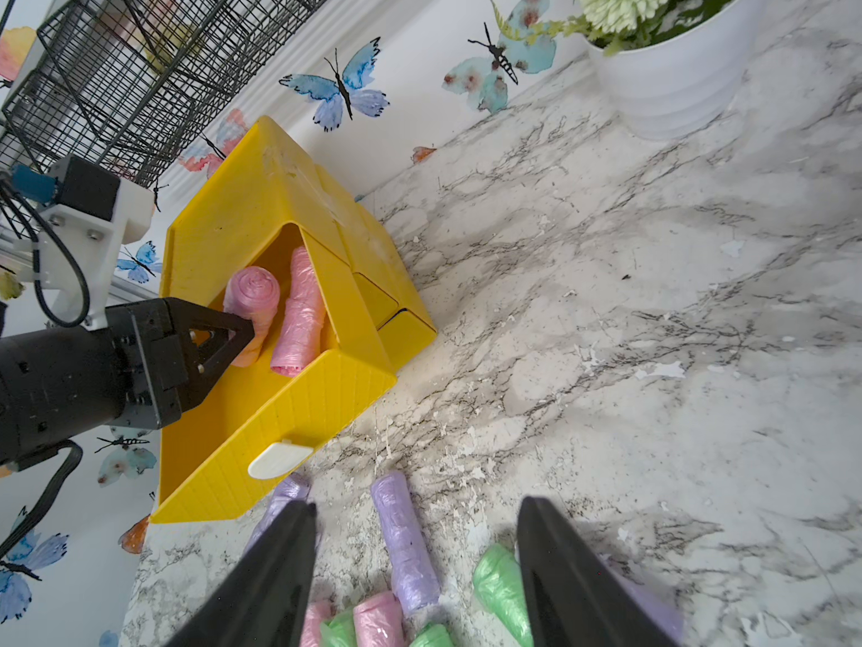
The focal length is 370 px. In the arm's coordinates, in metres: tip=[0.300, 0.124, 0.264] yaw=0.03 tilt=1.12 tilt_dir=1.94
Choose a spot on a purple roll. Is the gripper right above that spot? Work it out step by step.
Purple roll: pixel (416, 585)
Where the gripper would land: (607, 546)
Error right in the picture ≈ -0.150 m
Error up in the picture ≈ -0.026 m
Picture right, in the arm's axes = (cos(yaw), sin(yaw)) = (cos(0.03), sin(0.03)) = (1.000, 0.030)
Picture up, in the arm's axes = (-sin(yaw), cos(yaw)) = (-0.030, 1.000)
Move = error right · picture right + error up · picture up = -0.150 · (1.000, 0.030) + (-0.026) · (-0.030, 1.000) = (-0.149, -0.030) m
Target = tip + move = (0.300, 0.124) + (-0.149, -0.030) = (0.151, 0.094) m
Distance to move = √((-0.149)² + (-0.030)²) = 0.152 m
Lined up (within 0.02 m)? 0.152 ≥ 0.02, so no
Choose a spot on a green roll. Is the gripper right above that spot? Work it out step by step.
Green roll: pixel (498, 575)
Where the gripper would land: (607, 546)
Error right in the picture ≈ -0.075 m
Error up in the picture ≈ -0.018 m
Picture right, in the arm's axes = (cos(yaw), sin(yaw)) = (cos(0.03), sin(0.03)) = (1.000, 0.030)
Picture up, in the arm's axes = (-sin(yaw), cos(yaw)) = (-0.030, 1.000)
Move = error right · picture right + error up · picture up = -0.075 · (1.000, 0.030) + (-0.018) · (-0.030, 1.000) = (-0.074, -0.020) m
Target = tip + move = (0.300, 0.124) + (-0.074, -0.020) = (0.226, 0.104) m
Distance to move = √((-0.074)² + (-0.020)²) = 0.077 m
Lined up (within 0.02 m)? 0.077 ≥ 0.02, so no
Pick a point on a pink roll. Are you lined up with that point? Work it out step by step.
Pink roll: pixel (253, 290)
Where the gripper would land: (607, 546)
Error right in the picture ≈ -0.173 m
Error up in the picture ≈ 0.155 m
Picture right, in the arm's axes = (cos(yaw), sin(yaw)) = (cos(0.03), sin(0.03)) = (1.000, 0.030)
Picture up, in the arm's axes = (-sin(yaw), cos(yaw)) = (-0.030, 1.000)
Move = error right · picture right + error up · picture up = -0.173 · (1.000, 0.030) + 0.155 · (-0.030, 1.000) = (-0.178, 0.150) m
Target = tip + move = (0.300, 0.124) + (-0.178, 0.150) = (0.122, 0.274) m
Distance to move = √((-0.178)² + 0.150²) = 0.233 m
Lined up (within 0.02 m)? 0.233 ≥ 0.02, so no
